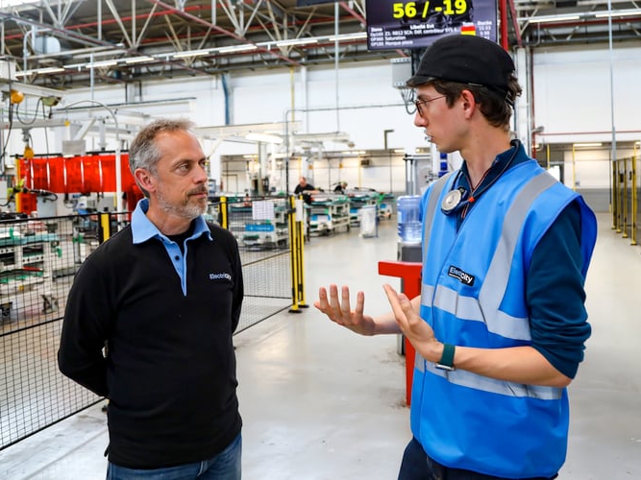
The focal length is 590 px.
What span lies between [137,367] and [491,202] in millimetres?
1082

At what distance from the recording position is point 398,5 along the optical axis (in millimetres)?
5665

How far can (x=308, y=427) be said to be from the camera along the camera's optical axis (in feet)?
12.7

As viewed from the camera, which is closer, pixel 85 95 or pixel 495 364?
pixel 495 364

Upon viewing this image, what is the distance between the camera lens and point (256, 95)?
2282 centimetres

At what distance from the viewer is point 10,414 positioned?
4184mm

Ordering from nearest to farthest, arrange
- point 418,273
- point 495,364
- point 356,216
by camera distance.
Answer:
point 495,364 → point 418,273 → point 356,216

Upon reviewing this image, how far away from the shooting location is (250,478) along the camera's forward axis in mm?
3222

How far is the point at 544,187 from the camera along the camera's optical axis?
1193 millimetres

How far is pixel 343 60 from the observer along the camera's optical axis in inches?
838

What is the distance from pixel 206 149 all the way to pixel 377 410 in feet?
38.8

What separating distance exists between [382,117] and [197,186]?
69.0 ft

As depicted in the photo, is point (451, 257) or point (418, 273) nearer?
point (451, 257)

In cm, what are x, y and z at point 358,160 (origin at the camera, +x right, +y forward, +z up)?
(160, 2438, 330)

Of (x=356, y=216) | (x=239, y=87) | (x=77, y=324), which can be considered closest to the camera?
(x=77, y=324)

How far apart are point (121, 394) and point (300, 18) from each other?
1954 cm

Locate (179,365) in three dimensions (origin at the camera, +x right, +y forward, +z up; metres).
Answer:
(-0.41, 1.69, -0.36)

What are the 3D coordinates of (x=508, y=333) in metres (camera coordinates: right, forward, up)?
(0.38, 1.19, -0.19)

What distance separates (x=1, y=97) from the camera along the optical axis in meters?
7.90

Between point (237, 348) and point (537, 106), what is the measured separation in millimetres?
17881

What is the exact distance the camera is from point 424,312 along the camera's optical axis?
141 centimetres

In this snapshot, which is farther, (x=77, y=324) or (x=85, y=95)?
(x=85, y=95)

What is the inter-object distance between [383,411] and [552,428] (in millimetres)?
2983
